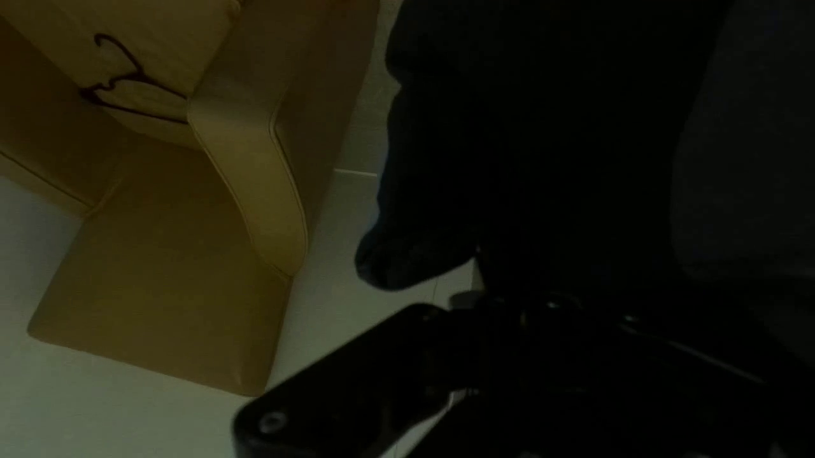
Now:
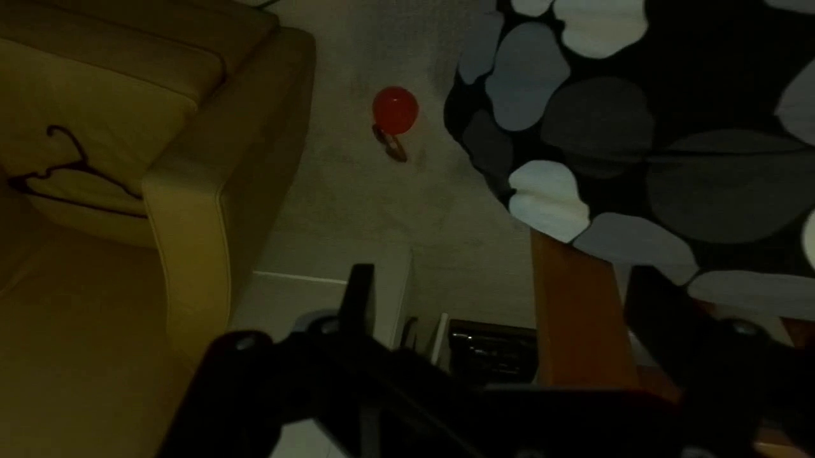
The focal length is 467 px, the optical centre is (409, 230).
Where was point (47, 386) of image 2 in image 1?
[155, 292]
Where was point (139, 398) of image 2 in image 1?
[236, 305]
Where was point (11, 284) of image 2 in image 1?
[106, 195]
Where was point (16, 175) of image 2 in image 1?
[84, 86]
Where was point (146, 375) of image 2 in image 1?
[240, 283]
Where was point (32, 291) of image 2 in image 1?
[126, 202]
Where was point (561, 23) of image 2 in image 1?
out of view
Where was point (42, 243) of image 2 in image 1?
[126, 153]
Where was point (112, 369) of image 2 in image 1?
[208, 278]
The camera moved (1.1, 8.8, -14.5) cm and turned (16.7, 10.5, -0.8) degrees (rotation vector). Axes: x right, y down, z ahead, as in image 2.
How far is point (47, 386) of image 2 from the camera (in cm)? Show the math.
Match in image 1: (155, 292)
Lens distortion: small
Without the rotation = (155, 292) rotated by (-16.7, -10.5, 0.8) degrees = (-5, 456)
Parallax in y = 456 − 386 = 70 px
Pixels from centre = 456 − 230 = 226 px
Depth = (focal length × move down − pixels from centre × move ahead) / parallax = (467 × 8.8 − 226 × (-14.5)) / 70 = (4109.6 − (-3277)) / 70 = 7386.6 / 70 = 105.5 cm
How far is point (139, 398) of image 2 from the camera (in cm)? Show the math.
Match in image 1: (236, 305)
Lens distortion: small
Without the rotation = (236, 305) rotated by (-16.7, -10.5, 0.8) degrees = (103, 468)
Parallax in y = 468 − 398 = 70 px
Pixels from centre = 468 − 230 = 238 px
Depth = (focal length × move down − pixels from centre × move ahead) / parallax = (467 × 8.8 − 238 × (-14.5)) / 70 = (4109.6 − (-3451)) / 70 = 7560.6 / 70 = 108.0 cm
